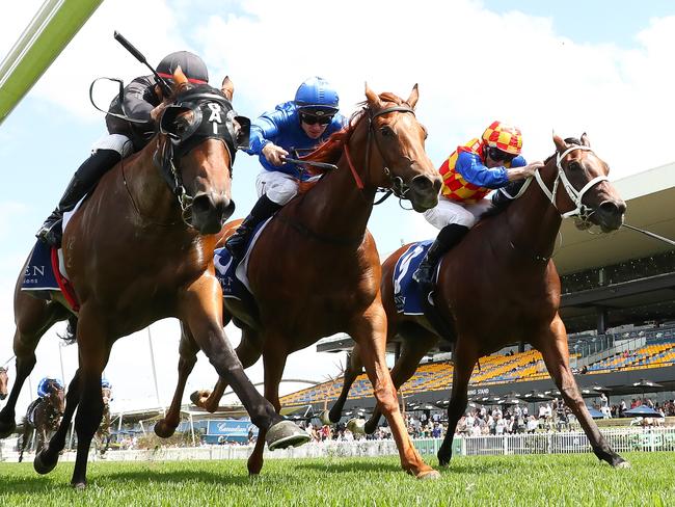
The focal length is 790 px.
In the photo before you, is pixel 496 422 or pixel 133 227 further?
pixel 496 422

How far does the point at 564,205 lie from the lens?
7152mm

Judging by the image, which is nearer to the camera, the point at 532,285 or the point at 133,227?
the point at 133,227

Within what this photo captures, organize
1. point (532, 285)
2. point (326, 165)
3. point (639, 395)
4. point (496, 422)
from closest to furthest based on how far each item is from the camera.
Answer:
point (326, 165) → point (532, 285) → point (496, 422) → point (639, 395)

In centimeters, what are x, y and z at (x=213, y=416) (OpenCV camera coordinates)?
(-879, 1151, 5575)

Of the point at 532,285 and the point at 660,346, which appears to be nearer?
the point at 532,285

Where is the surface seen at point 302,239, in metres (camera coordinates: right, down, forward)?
(-0.28, -0.11, 6.27)

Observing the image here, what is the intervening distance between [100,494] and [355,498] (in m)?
1.54

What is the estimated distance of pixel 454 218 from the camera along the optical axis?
334 inches

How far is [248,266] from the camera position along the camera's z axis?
681 centimetres

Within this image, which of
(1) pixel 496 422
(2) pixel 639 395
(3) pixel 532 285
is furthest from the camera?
(2) pixel 639 395

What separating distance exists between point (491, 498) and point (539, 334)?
11.7 ft

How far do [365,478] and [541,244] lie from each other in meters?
2.90

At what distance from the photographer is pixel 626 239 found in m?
36.2

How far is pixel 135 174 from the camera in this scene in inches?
211

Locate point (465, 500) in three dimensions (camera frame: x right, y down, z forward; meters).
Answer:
(0.62, 1.19, 3.80)

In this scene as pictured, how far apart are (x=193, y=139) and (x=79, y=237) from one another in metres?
1.52

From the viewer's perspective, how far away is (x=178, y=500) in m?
4.01

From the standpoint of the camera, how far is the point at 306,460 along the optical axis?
10969 millimetres

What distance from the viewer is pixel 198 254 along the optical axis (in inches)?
205

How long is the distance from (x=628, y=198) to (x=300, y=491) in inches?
1180

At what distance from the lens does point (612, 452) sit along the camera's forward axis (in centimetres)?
670

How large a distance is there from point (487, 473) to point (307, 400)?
4295cm
